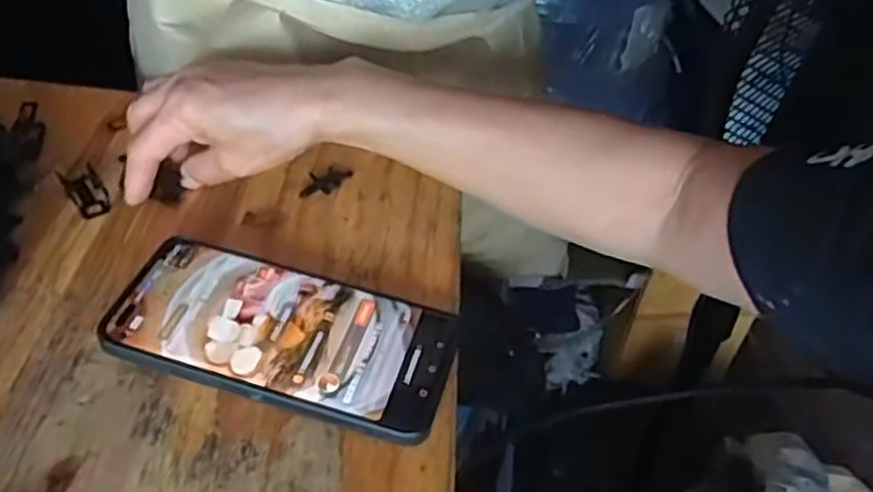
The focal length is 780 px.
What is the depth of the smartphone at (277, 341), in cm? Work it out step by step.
Edge pixels: (123, 290), (444, 384)
True size parallel to the image plane ≈ 16.4 cm
Size in pixels = sqrt((444 - 123)^2 + (384 - 290)^2) = 334 px
Distance from the camera = focal length * true size / size in pixels = 780 * 16.4 / 334 = 38.3 cm
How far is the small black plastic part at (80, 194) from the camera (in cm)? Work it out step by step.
Edge pixels: (59, 171), (84, 218)
True size parallel to the image plane ≈ 3.1 cm
Size in pixels = sqrt((84 - 59)^2 + (218 - 171)^2) = 53 px
Distance from the camera = focal length * true size / size in pixels = 780 * 3.1 / 53 = 45.6 cm
